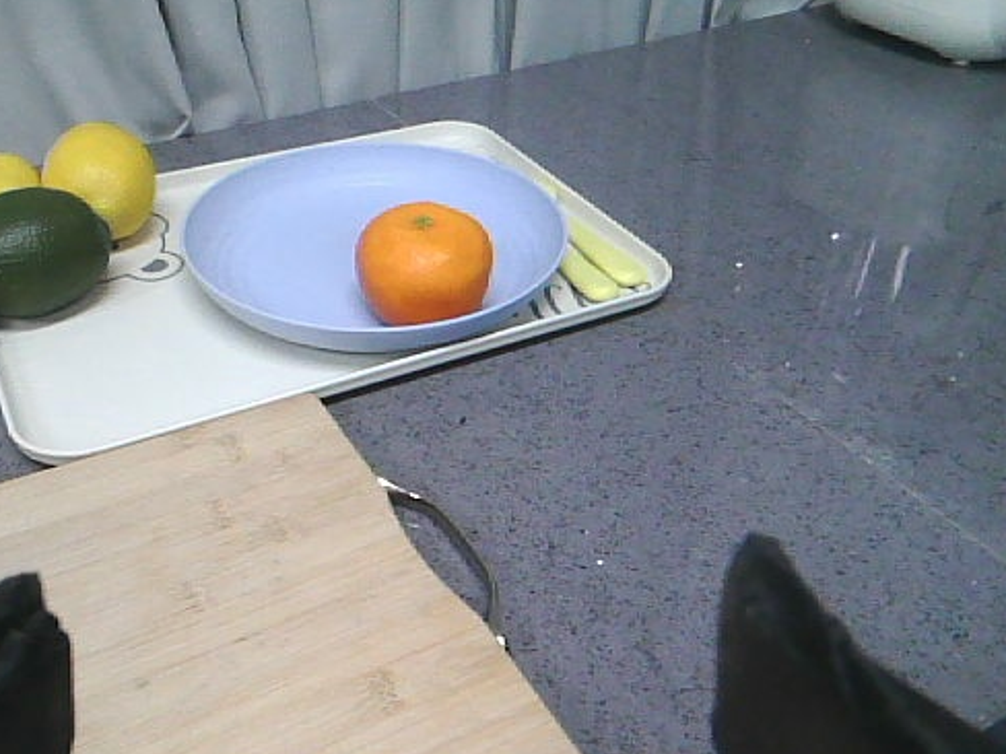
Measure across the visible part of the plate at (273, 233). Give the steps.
True span ≈ 21.8 cm
Edges: (184, 248), (563, 248)
Span in pixels = 563 - 184 = 379 px
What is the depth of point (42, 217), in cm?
53.9
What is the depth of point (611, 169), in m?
0.73
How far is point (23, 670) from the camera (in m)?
0.09
